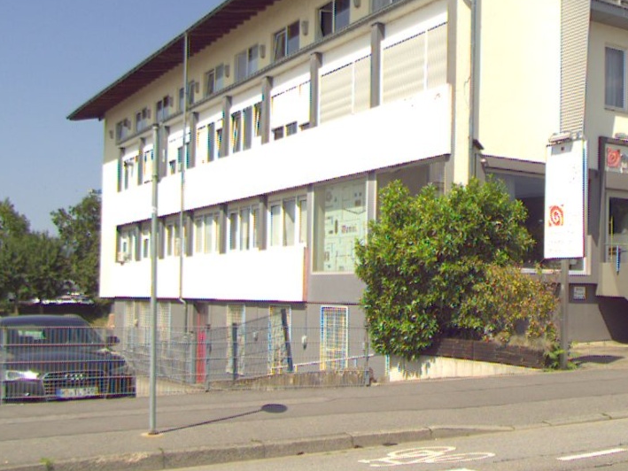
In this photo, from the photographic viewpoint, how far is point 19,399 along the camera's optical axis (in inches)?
415

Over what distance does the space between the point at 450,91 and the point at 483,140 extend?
1.34m

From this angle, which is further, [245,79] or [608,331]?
[245,79]

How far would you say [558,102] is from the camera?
2104 cm

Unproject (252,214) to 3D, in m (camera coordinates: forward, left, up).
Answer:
(30.36, 2.05, 0.68)

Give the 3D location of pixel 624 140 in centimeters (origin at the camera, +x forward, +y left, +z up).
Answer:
(2230, -814, 240)

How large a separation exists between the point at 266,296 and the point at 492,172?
9.89 metres

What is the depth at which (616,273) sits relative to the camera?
20.8 meters

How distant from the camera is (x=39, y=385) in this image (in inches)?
441

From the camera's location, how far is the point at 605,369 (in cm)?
1404

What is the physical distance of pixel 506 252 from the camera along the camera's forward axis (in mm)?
17344

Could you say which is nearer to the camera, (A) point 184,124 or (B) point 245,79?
(B) point 245,79

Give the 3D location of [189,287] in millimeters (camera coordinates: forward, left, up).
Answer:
(33566, 4642, -1899)

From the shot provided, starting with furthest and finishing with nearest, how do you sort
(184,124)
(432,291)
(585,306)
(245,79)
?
1. (184,124)
2. (245,79)
3. (585,306)
4. (432,291)

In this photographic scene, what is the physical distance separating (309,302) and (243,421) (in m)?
16.0

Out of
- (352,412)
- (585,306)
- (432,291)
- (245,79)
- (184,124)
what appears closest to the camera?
(352,412)

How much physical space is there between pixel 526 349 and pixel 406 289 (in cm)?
329

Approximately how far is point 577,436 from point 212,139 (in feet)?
85.3

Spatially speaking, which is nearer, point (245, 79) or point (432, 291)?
point (432, 291)

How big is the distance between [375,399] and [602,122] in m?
13.7

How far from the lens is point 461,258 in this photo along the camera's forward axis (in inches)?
662

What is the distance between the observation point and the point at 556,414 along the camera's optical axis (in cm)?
1057

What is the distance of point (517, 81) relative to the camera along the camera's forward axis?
20.7 metres
